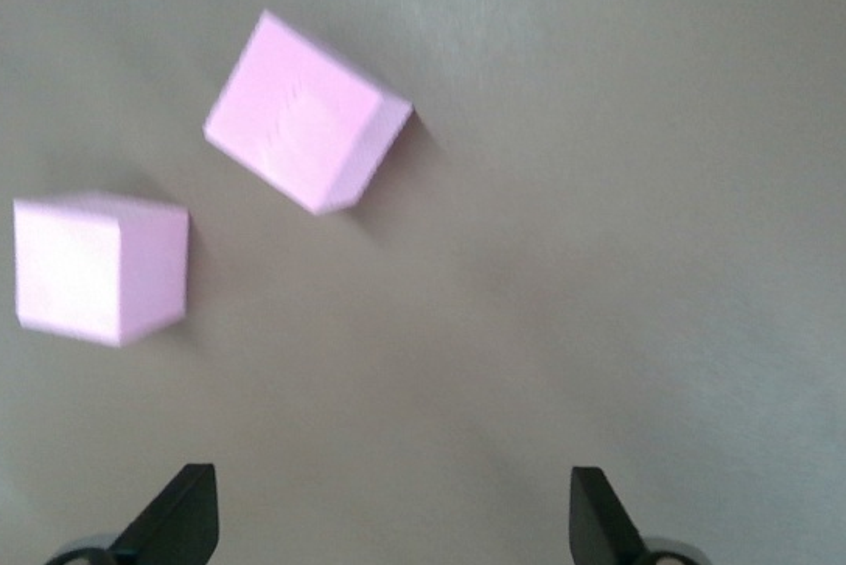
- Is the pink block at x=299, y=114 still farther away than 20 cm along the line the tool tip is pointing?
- Nope.
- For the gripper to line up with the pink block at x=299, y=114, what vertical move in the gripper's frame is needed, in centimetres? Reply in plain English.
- Just 12.2 cm up.
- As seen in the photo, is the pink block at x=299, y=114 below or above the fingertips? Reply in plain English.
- The pink block at x=299, y=114 appears above the fingertips in the photo.
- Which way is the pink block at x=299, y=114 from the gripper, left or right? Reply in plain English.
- My answer: left.
